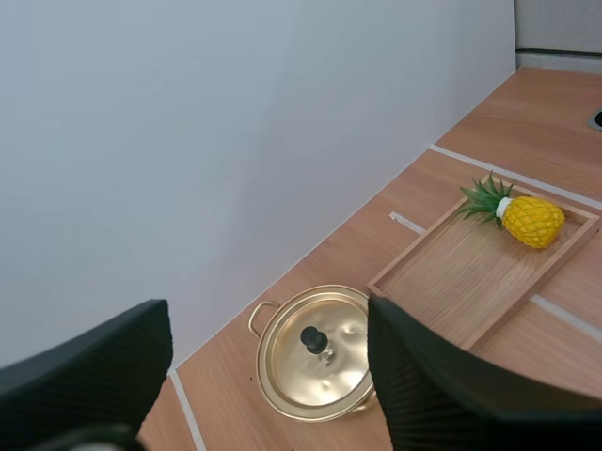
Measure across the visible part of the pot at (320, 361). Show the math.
Actual span: about 16.3 cm
Edge pixels: (309, 289), (316, 421)
Span in pixels = sqrt((316 - 309)^2 + (421 - 289)^2) = 132 px
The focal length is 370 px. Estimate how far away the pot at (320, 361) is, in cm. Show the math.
Depth = focal length * actual span / span in pixels = 370 * 16.3 / 132 = 45.7 cm
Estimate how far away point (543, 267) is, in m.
0.438
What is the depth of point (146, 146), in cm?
42.6
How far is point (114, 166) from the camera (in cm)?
41.7
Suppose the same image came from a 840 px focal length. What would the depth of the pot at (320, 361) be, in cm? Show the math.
Depth = focal length * actual span / span in pixels = 840 * 16.3 / 132 = 103.7 cm
